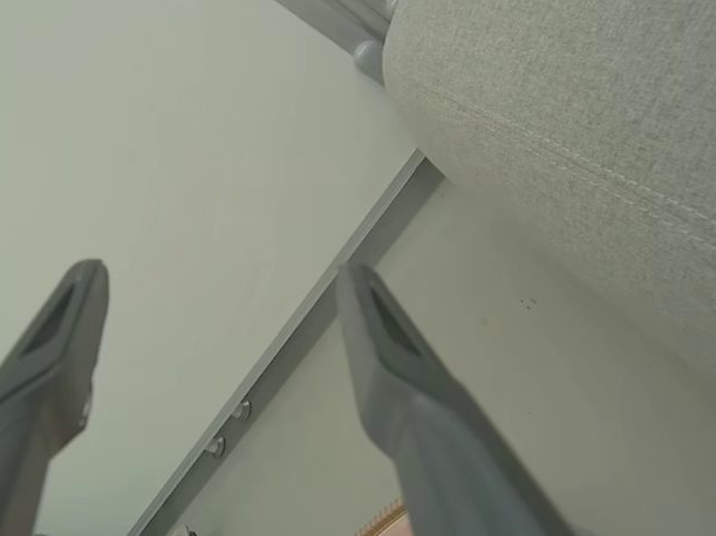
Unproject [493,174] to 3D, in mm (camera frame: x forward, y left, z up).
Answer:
(360, -76, 54)

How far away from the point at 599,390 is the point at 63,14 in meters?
0.67

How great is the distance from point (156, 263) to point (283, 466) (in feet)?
1.19

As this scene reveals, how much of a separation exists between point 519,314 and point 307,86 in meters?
0.36

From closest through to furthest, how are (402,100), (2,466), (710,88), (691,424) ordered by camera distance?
(2,466)
(710,88)
(402,100)
(691,424)

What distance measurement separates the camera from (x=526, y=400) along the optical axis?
641mm

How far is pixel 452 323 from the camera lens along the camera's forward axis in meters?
0.75

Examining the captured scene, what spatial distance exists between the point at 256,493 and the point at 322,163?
51.6cm

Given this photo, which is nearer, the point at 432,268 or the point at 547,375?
the point at 547,375

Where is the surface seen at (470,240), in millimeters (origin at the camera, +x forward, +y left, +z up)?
(790, -137, 36)

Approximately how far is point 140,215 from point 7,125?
20.4 centimetres

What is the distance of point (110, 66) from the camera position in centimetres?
62.5

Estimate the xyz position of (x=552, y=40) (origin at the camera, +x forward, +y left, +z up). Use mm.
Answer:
(299, -91, 110)

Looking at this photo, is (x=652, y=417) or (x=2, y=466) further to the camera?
(x=652, y=417)

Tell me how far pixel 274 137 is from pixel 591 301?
397 mm

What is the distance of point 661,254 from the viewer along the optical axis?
25.7cm

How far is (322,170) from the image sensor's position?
792 millimetres

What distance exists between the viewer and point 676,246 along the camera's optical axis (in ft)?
0.82

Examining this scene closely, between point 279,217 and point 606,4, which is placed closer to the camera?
point 606,4

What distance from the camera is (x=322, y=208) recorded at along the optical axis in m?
0.82

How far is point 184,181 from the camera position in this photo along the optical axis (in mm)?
726

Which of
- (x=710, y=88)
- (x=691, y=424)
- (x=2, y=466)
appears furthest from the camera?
(x=691, y=424)

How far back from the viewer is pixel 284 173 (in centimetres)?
77.3
